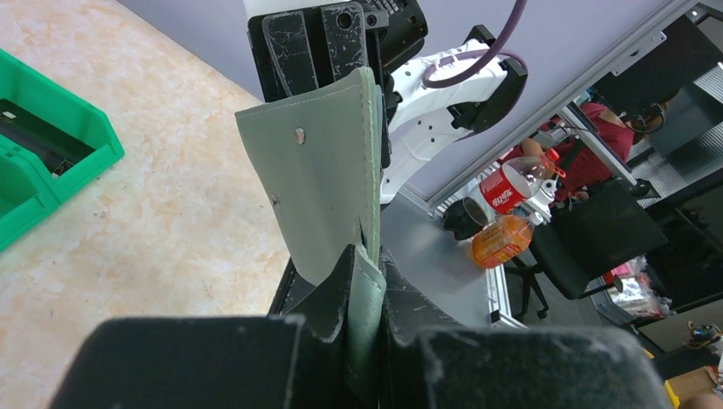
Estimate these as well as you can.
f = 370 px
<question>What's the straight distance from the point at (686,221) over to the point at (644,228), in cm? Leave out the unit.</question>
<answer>241.6</answer>
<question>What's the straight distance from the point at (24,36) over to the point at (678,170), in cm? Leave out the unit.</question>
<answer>548.8</answer>
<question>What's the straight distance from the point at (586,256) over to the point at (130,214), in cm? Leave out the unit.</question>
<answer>280.3</answer>
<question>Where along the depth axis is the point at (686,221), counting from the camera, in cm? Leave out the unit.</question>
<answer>410.8</answer>
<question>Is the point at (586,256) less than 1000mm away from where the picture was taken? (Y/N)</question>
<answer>N.</answer>
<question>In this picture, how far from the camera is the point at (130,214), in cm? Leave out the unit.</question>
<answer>51.9</answer>
